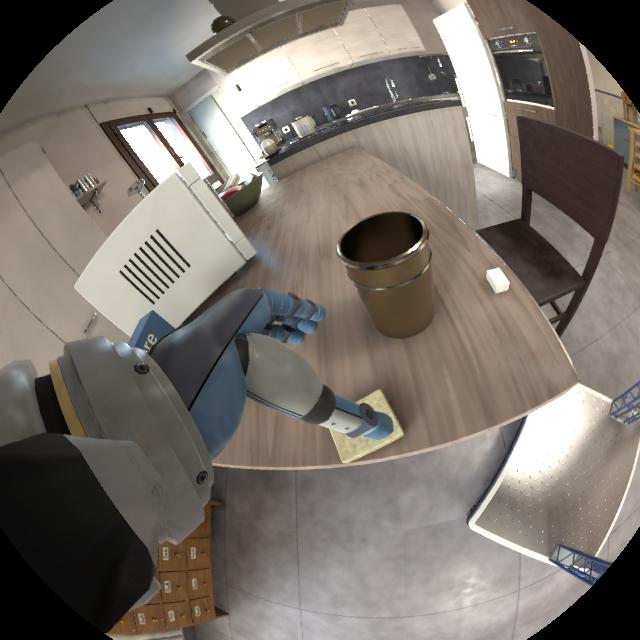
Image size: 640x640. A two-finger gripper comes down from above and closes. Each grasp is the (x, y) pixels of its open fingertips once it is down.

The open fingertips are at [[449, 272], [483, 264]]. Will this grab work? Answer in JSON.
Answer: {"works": false, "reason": "misses"}

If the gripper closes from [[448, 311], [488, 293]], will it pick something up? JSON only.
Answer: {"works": false, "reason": "misses"}

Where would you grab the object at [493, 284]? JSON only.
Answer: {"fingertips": [[482, 286], [511, 278]]}

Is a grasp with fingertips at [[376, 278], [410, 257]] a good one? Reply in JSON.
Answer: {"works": false, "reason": "too_narrow"}

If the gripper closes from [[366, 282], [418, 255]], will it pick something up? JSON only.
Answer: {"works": false, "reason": "too_narrow"}

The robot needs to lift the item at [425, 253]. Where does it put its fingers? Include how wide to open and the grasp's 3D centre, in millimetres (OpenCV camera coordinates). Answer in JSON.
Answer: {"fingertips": [[342, 276], [436, 249]], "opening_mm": 90, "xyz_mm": [61, -51, 192]}

